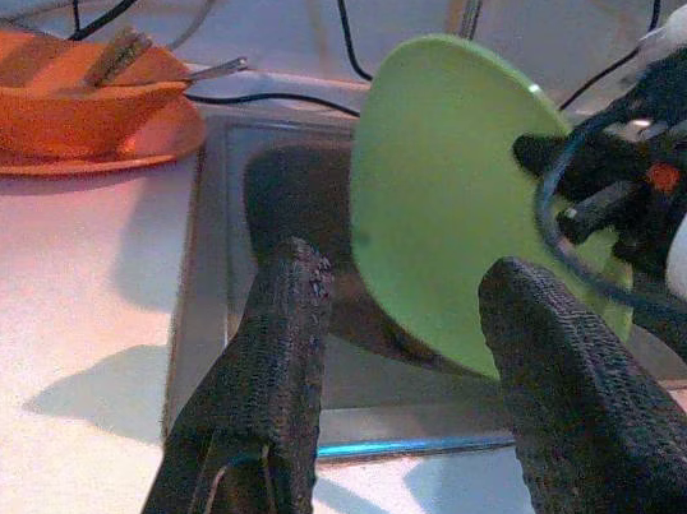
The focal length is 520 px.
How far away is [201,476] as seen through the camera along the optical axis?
0.057 m

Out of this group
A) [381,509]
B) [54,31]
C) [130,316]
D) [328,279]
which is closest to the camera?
[328,279]

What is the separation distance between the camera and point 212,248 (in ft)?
0.949

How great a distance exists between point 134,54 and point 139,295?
13.1 centimetres

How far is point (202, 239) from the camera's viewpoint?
29.6cm

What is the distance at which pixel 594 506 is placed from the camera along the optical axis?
0.193ft

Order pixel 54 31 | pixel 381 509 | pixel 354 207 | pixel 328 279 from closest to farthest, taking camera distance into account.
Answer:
pixel 328 279, pixel 381 509, pixel 354 207, pixel 54 31

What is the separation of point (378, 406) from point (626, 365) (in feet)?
0.484

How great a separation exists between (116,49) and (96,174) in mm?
98

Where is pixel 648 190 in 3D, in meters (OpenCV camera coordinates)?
(0.114, -0.025, 0.187)

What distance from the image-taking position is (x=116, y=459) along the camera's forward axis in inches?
6.61

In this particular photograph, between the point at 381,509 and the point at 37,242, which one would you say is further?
the point at 37,242

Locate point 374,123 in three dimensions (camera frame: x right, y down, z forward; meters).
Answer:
(0.020, -0.083, 0.323)

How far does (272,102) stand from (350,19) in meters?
0.117

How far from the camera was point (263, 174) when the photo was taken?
0.432 metres

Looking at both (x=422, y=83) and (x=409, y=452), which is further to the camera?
(x=422, y=83)

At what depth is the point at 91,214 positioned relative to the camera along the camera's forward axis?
0.300 m

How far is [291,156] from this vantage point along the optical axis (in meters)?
0.471

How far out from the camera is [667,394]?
0.203 ft

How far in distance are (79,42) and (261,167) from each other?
169 mm

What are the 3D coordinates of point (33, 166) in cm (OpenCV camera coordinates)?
(-18.4, -5.4, 31.2)

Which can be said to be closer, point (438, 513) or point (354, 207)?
point (438, 513)

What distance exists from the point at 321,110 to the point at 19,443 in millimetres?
457
